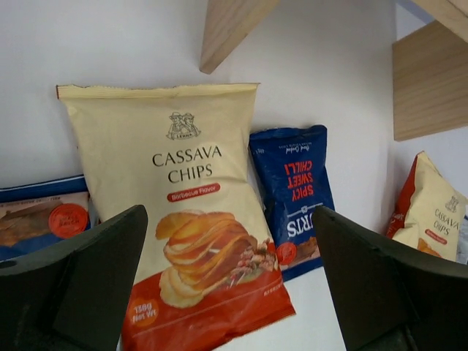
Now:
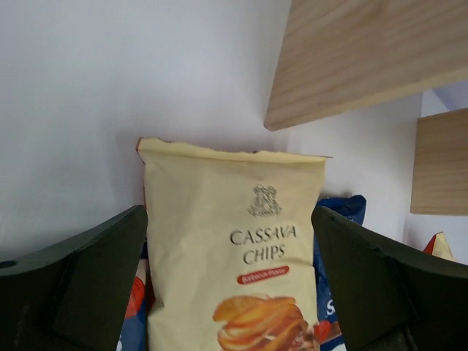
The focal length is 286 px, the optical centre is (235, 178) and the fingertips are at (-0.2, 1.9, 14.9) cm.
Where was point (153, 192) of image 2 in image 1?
[77, 131]
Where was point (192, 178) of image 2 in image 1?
[110, 115]
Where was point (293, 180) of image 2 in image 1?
[214, 107]
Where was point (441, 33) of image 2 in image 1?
out of view
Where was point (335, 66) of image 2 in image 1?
out of view
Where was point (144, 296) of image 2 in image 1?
[87, 221]
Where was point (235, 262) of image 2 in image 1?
[161, 182]
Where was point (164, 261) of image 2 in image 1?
[99, 189]
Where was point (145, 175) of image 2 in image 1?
[69, 118]
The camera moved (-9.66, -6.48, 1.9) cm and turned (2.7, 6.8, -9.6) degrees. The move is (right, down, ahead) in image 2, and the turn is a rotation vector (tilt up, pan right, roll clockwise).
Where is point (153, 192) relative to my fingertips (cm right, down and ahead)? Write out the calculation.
In image 1: (77, 131)
Lens distortion: small
Without the rotation = (77, 131) rotated by (-2.7, -6.8, 9.6) degrees = (41, 111)
Shift in x = 41 - 153 = -112 px
Pixels from centre = 41 - 235 = -194 px
Depth = (focal length × move right - pixels from centre × move ahead) / shift = (286 × (-9.66) - (-194) × 1.9) / (-112) = (-2762.76 - (-368.6)) / (-112) = -2394.16 / (-112) = 21.4 cm
Right of the camera = (x - centre x) × depth / focal length = (153 - 235) × 21.4 / 286 = -6.1 cm
Down from the camera = (y - centre y) × depth / focal length = (192 - 178) × 21.4 / 286 = 1.0 cm
Offset = (right, down, depth) - fingertips = (-6.1, 1.0, 21.4) - (-0.2, 1.9, 14.9) = (-5.9, -0.9, 6.5) cm
Between the fingers? no
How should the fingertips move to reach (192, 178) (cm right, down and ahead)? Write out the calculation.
In image 1: (110, 115)
Lens distortion: small
Without the rotation = (110, 115) rotated by (-2.7, -6.8, 9.6) degrees = (81, 102)
Shift in x = 81 - 192 = -111 px
Pixels from centre = 81 - 235 = -154 px
Depth = (focal length × move right - pixels from centre × move ahead) / shift = (286 × (-9.66) - (-154) × 1.9) / (-111) = (-2762.76 - (-292.6)) / (-111) = -2470.16 / (-111) = 22.3 cm
Right of the camera = (x - centre x) × depth / focal length = (192 - 235) × 22.3 / 286 = -3.4 cm
Down from the camera = (y - centre y) × depth / focal length = (178 - 178) × 22.3 / 286 = 0.0 cm
Offset = (right, down, depth) - fingertips = (-3.4, 0.0, 22.3) - (-0.2, 1.9, 14.9) = (-3.2, -1.9, 7.4) cm
Between the fingers? no
